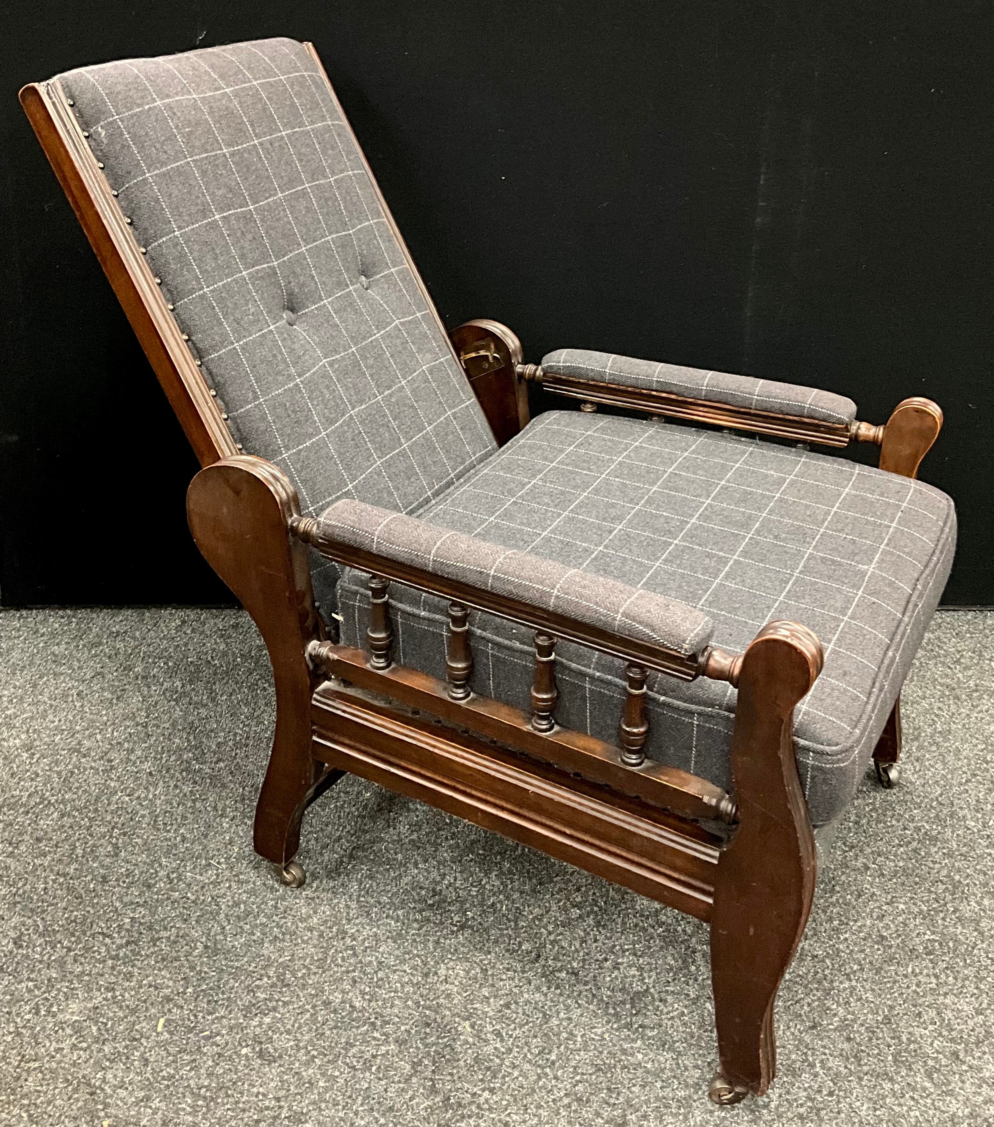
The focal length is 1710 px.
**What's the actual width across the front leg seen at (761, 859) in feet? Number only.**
0.3

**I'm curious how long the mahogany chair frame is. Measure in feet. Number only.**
4.0

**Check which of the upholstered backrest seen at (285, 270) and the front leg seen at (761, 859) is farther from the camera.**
upholstered backrest

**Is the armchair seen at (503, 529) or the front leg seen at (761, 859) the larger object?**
armchair

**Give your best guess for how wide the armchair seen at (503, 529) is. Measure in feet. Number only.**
2.3

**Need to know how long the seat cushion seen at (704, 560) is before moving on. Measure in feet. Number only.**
2.1

